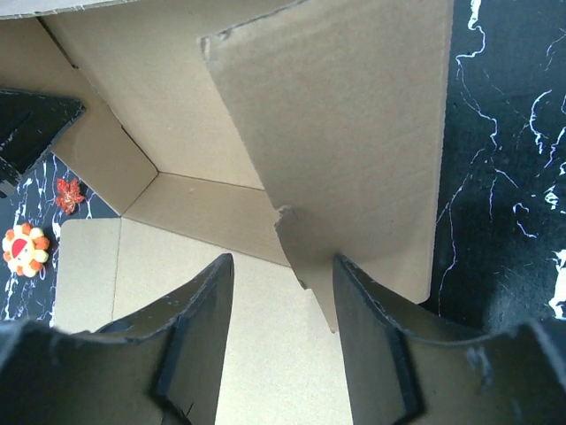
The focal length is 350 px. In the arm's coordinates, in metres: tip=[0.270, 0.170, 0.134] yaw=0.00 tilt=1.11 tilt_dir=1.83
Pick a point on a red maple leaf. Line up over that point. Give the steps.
Red maple leaf: at (69, 197)
Where the gripper would land: (288, 261)
Error right in the picture ≈ -0.356 m
Error up in the picture ≈ 0.093 m
Picture right, in the arm's axes = (cos(yaw), sin(yaw)) = (cos(0.00), sin(0.00)) = (1.000, 0.000)
Picture up, in the arm's axes = (-sin(yaw), cos(yaw)) = (0.000, 1.000)
Move = error right × picture right + error up × picture up = -0.356 × (1.000, 0.000) + 0.093 × (0.000, 1.000) = (-0.356, 0.093) m
Goal = tip + move = (0.270, 0.170) + (-0.356, 0.093) = (-0.086, 0.263) m
Distance to move = √((-0.356)² + 0.093²) = 0.368 m
Lined up before the move (within 0.02 m)? 0.368 ≥ 0.02, so no
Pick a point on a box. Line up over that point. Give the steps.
Box: at (276, 139)
Where the gripper would land: (288, 261)
Error right in the picture ≈ 0.019 m, ignoring height (the point only appears left of the landing spot because of the viewpoint)
Error up in the picture ≈ 0.037 m
Picture right, in the arm's axes = (cos(yaw), sin(yaw)) = (cos(0.00), sin(0.00)) = (1.000, 0.000)
Picture up, in the arm's axes = (-sin(yaw), cos(yaw)) = (0.000, 1.000)
Move = error right × picture right + error up × picture up = 0.019 × (1.000, 0.000) + 0.037 × (0.000, 1.000) = (0.019, 0.037) m
Goal = tip + move = (0.270, 0.170) + (0.019, 0.037) = (0.289, 0.207) m
Distance to move = √(0.019² + 0.037²) = 0.042 m
Lined up before the move (within 0.02 m)? 0.042 ≥ 0.02, so no
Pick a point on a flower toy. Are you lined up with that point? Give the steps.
Flower toy: at (24, 243)
Where the gripper would land: (288, 261)
Error right in the picture ≈ -0.415 m
Error up in the picture ≈ 0.037 m
Picture right, in the arm's axes = (cos(yaw), sin(yaw)) = (cos(0.00), sin(0.00)) = (1.000, 0.000)
Picture up, in the arm's axes = (-sin(yaw), cos(yaw)) = (0.000, 1.000)
Move = error right × picture right + error up × picture up = -0.415 × (1.000, 0.000) + 0.037 × (0.000, 1.000) = (-0.415, 0.037) m
Goal = tip + move = (0.270, 0.170) + (-0.415, 0.037) = (-0.145, 0.207) m
Distance to move = √((-0.415)² + 0.037²) = 0.417 m
Lined up (within 0.02 m)? 0.417 ≥ 0.02, so no
